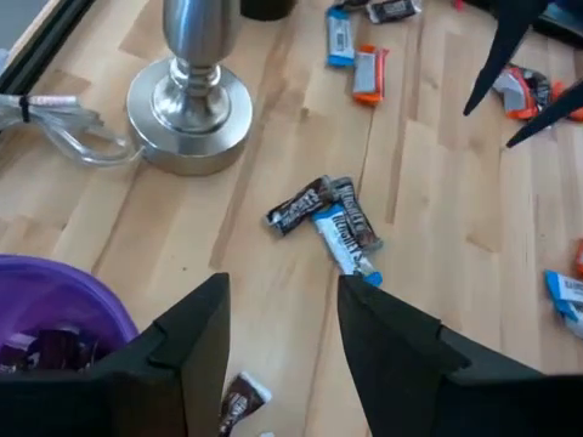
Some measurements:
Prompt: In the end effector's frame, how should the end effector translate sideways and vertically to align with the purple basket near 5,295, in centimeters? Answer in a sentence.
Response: To line the gripper up with the purple basket near 5,295 in its own frame, it should move 17.0 cm to the left and 7.6 cm down.

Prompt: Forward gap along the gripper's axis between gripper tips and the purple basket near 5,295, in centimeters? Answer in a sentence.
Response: The purple basket near 5,295 lies ahead of the gripper tips, along the gripper axis, by 12.5 cm.

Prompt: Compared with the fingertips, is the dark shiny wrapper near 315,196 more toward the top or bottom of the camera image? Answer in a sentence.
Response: The dark shiny wrapper near 315,196 is nearer the top of the camera image than the fingertips.

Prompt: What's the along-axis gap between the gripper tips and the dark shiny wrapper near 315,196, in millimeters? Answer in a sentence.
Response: Depth-wise, along the approach, the dark shiny wrapper near 315,196 lies in front of the fingers by 289 mm.

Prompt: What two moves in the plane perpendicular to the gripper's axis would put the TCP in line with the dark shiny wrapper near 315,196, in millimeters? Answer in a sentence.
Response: Aligning the claw with the dark shiny wrapper near 315,196 in gripper coordinates takes 55 mm to the right and 56 mm down.

